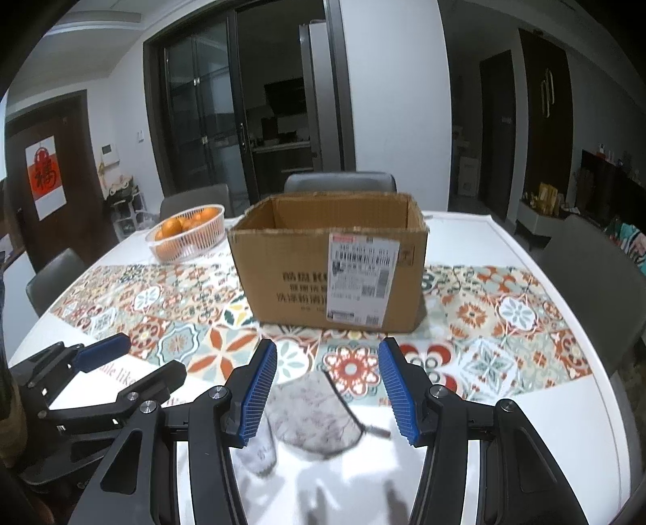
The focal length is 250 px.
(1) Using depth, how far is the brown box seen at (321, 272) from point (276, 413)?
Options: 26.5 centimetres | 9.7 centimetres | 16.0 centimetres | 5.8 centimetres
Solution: 16.0 centimetres
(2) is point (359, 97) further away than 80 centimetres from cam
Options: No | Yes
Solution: Yes
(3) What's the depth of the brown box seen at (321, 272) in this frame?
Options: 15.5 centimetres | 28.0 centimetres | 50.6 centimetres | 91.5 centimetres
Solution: 28.0 centimetres
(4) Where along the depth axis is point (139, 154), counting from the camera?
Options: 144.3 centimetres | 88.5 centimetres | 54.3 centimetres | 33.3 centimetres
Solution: 144.3 centimetres
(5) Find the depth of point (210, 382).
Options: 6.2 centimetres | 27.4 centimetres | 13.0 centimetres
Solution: 27.4 centimetres
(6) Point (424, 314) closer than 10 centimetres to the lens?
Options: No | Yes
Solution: No
